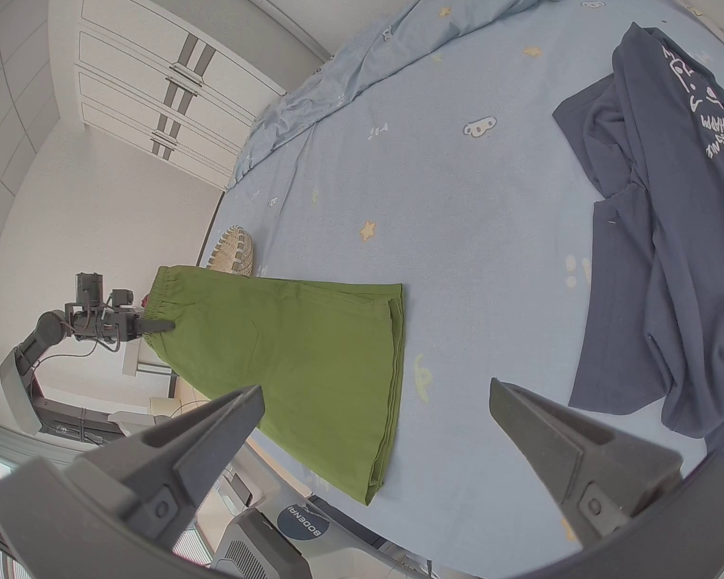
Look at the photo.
farther from camera (point (314, 464) vs point (507, 427)):
Point (314, 464).
farther from camera (point (357, 204) vs point (167, 111)):
Point (167, 111).
farther from camera (point (439, 467) vs point (201, 240)):
Point (201, 240).
